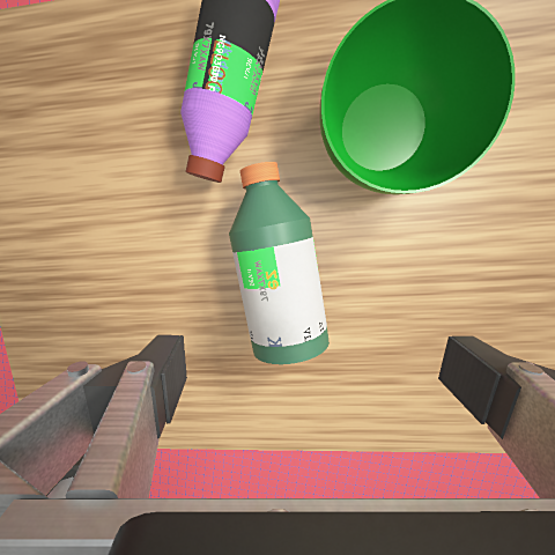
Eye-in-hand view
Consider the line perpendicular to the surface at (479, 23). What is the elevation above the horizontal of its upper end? 2°
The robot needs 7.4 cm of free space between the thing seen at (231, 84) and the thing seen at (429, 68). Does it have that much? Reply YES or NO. NO
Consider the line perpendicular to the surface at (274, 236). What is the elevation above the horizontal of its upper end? 83°
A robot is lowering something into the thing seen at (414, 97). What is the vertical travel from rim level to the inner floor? 5.8 cm
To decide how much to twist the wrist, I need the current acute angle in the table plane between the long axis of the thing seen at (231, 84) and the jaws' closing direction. 75°
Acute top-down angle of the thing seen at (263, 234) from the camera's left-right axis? 80°
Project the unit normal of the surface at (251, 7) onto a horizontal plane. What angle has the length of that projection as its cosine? 57°
